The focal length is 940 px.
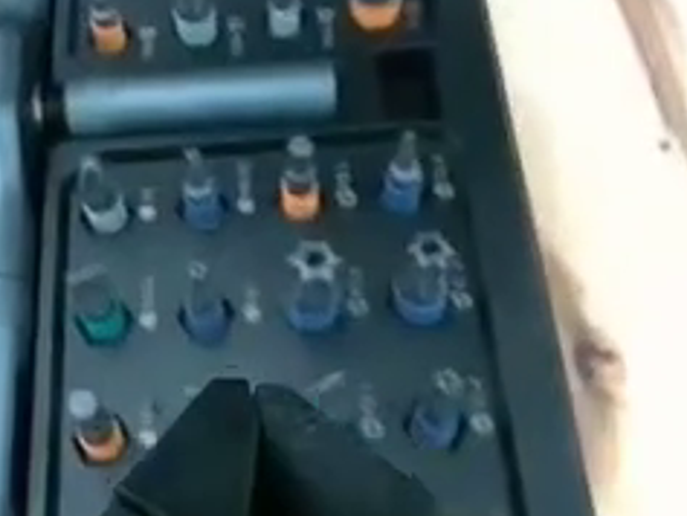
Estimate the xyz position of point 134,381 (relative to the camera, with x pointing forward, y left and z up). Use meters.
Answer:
(0.133, 0.030, -0.018)

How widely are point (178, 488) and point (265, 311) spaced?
0.066 meters

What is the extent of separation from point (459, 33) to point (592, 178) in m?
0.035

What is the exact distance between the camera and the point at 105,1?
0.536ft

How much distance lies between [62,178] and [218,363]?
41mm

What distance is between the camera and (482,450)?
5.19 inches

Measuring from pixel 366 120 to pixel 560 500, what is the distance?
6.6 cm

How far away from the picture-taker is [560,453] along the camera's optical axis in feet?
0.432

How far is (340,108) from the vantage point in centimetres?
15.8

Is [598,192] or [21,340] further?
[598,192]

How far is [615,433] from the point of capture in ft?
0.505

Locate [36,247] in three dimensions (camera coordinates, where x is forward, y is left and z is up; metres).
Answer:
(0.142, 0.048, 0.002)

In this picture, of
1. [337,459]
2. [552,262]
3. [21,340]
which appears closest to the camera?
[337,459]

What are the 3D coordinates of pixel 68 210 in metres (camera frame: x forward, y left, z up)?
(0.146, 0.044, 0.008)

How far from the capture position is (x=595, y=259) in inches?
6.60

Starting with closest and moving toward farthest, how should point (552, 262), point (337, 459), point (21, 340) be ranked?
point (337, 459) < point (21, 340) < point (552, 262)

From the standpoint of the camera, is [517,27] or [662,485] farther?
[517,27]

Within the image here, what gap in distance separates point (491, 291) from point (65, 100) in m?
0.074

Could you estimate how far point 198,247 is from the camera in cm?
14.4

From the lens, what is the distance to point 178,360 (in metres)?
0.135

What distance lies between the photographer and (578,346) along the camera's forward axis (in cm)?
16.0

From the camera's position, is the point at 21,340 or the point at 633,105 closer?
the point at 21,340

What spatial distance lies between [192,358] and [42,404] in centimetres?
2.3
